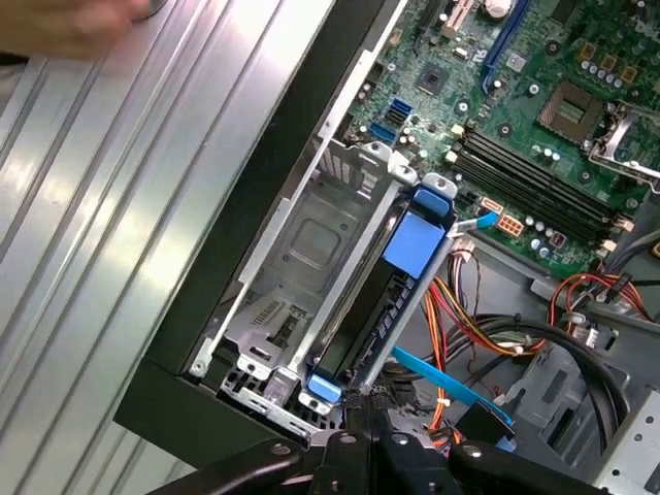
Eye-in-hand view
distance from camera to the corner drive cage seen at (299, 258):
0.353 meters
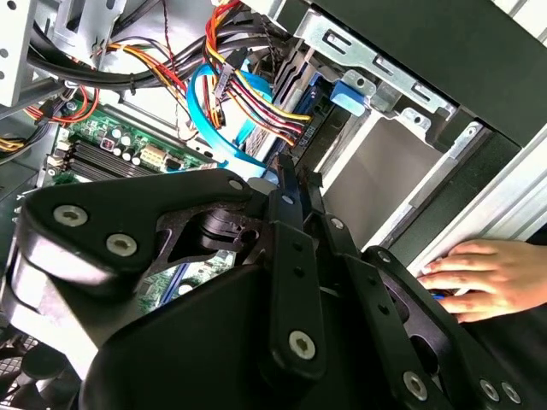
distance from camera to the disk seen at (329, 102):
0.171 meters
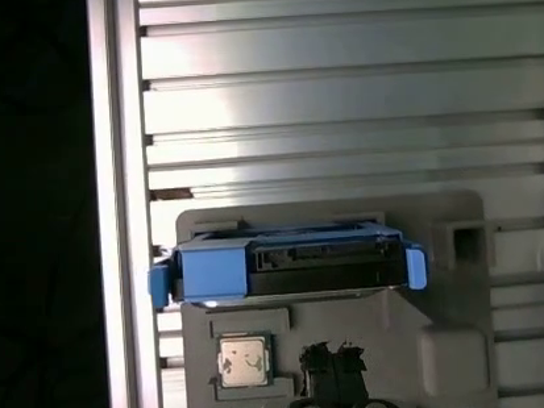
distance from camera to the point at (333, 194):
0.374 meters
